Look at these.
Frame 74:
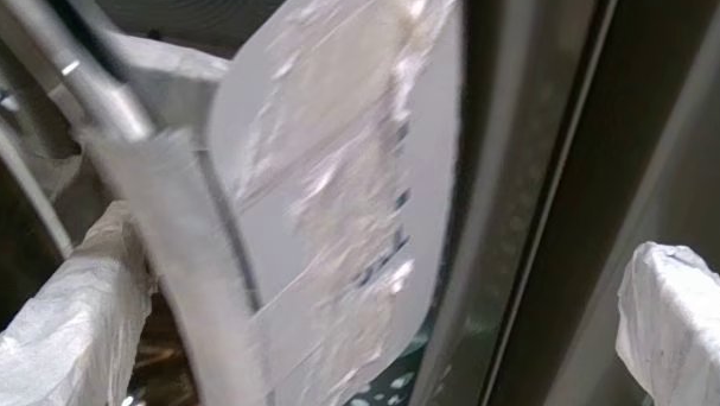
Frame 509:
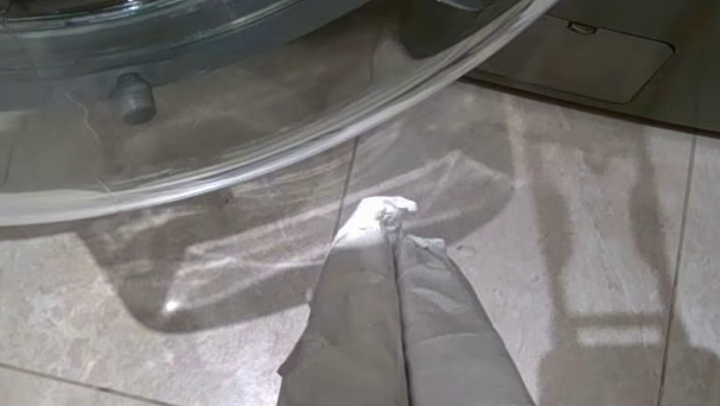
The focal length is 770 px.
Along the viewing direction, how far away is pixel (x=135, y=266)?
Around 740 millimetres.
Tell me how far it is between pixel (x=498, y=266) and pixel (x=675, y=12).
Around 269 millimetres.
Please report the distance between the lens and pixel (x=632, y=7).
Around 650 millimetres.
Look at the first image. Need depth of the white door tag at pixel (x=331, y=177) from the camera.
Around 114 millimetres.
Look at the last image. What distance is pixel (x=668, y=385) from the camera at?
Around 734 millimetres.
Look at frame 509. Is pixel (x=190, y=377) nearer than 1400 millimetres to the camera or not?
Yes.
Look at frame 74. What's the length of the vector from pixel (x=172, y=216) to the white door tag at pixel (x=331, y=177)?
Around 28 millimetres.
